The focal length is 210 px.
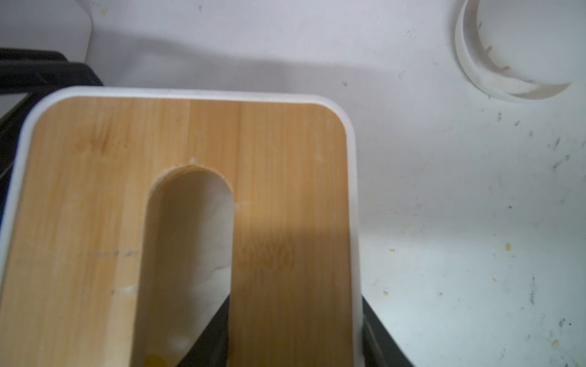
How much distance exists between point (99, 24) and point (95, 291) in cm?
22.4

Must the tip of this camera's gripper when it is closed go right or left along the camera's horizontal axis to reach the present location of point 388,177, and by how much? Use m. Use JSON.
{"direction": "right", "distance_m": 0.085}

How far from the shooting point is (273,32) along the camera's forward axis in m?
0.192

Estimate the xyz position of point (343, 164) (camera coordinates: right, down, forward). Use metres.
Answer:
(0.020, -0.007, 0.082)

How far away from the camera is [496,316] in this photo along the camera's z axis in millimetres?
175

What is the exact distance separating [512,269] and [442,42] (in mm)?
206

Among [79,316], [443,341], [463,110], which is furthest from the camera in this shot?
[463,110]

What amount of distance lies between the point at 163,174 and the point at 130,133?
0.021 meters

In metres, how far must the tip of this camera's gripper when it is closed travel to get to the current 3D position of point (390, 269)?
0.115

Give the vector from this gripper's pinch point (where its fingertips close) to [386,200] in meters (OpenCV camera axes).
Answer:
(0.081, -0.035, 0.085)

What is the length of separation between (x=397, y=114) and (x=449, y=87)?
0.195 feet

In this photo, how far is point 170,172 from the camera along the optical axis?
0.261 feet

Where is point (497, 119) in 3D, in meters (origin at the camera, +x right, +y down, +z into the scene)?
(0.196, -0.056, 0.196)

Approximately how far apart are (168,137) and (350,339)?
93mm

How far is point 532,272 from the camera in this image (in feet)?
0.596

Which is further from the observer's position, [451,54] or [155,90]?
[451,54]

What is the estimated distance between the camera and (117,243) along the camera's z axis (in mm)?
73

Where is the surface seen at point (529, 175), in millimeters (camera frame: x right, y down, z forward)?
(222, -6, 192)

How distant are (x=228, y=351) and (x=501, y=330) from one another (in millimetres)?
238

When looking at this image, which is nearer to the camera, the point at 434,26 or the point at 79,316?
the point at 79,316

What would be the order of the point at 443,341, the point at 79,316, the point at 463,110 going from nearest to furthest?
the point at 79,316
the point at 443,341
the point at 463,110

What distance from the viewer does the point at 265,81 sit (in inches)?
7.31

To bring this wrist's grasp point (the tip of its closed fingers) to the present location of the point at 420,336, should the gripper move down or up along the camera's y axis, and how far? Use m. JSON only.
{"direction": "down", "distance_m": 0.068}

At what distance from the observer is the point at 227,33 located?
189 millimetres

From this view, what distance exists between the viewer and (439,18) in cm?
20.5

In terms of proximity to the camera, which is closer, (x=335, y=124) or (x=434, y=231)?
(x=335, y=124)

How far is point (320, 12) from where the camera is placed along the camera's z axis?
198 mm
